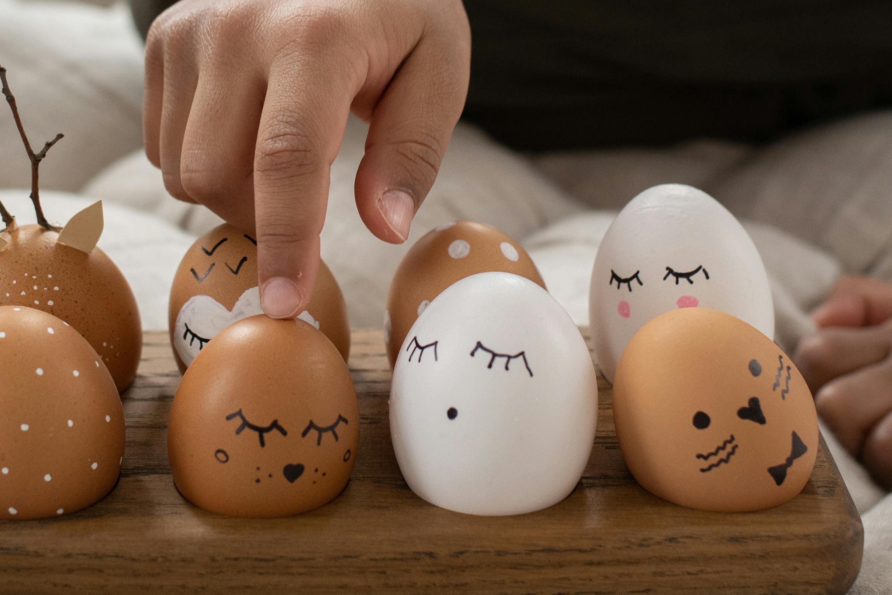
1. Camera distance of the brown egg with antlers at (41, 254)? Round it.
50 cm
2. distance camera the white egg at (494, 398)
Round it.
45 cm
3. How far is the brown egg with white dot at (20, 417) from where the picture was taken? Round it.
45 cm
4. How far does the camera sit from the spot at pixel (439, 473)? Round it.
45 cm
5. Camera distance of the spot at pixel (547, 337)? Round it.
45 cm
6. The spot at pixel (170, 505) is less than 100 cm from camera, true?
yes
7. Looking at this photo, what's the depth of the spot at pixel (559, 367)? Round it.
45 cm
